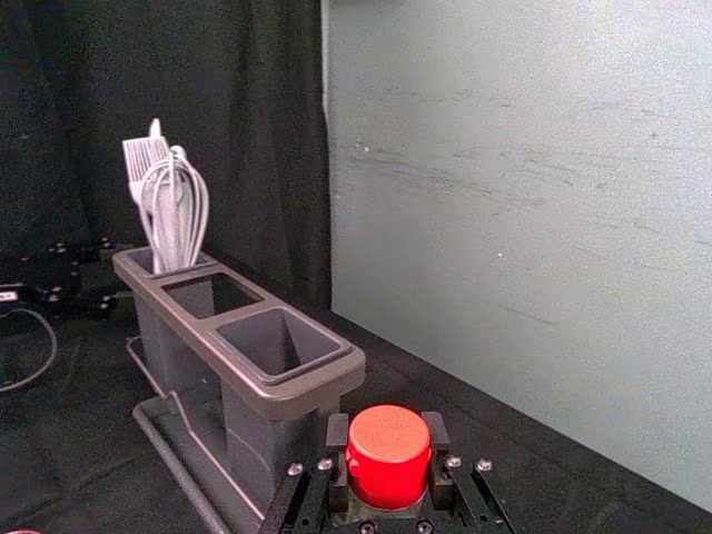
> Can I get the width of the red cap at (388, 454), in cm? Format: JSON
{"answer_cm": 2.7}
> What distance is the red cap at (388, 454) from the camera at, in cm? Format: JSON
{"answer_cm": 13.3}
